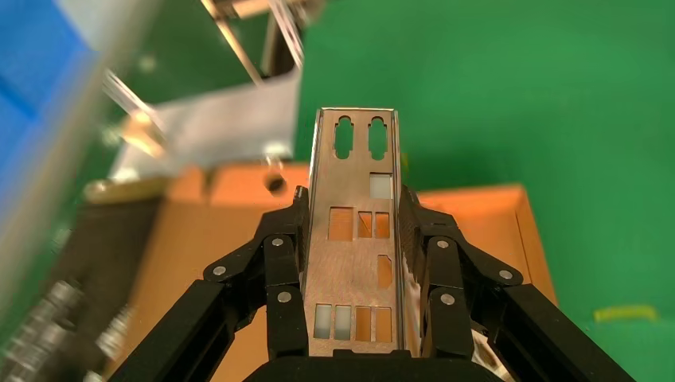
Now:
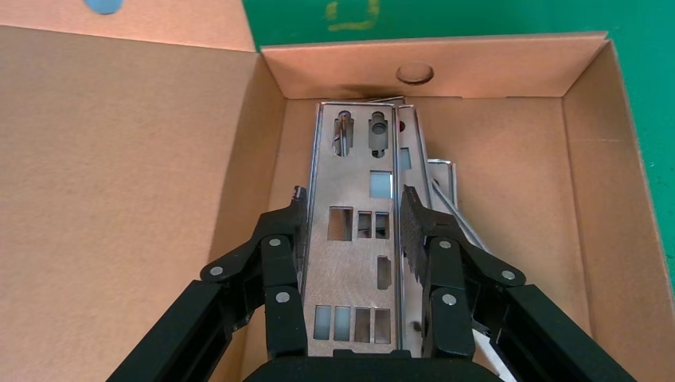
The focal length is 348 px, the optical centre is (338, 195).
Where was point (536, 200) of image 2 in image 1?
[534, 263]
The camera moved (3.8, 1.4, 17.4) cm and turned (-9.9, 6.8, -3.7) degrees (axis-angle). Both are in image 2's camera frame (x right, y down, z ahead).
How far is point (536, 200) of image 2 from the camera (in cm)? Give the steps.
Same point in image 1: (534, 263)
Lens distortion: small
With the camera's turn undone = (534, 263) rotated by (9.9, -6.8, 3.7) degrees = (477, 210)
Disparity in x = 477 - 536 = -59 px
Pixels from centre = 477 - 338 = 139 px
Depth = (focal length * move right - pixels from centre * move ahead) / disparity = (348 * 3.8 - 139 * 17.4) / (-59) = (1322.4 - 2418.6) / (-59) = -1096.2 / (-59) = 18.6 cm
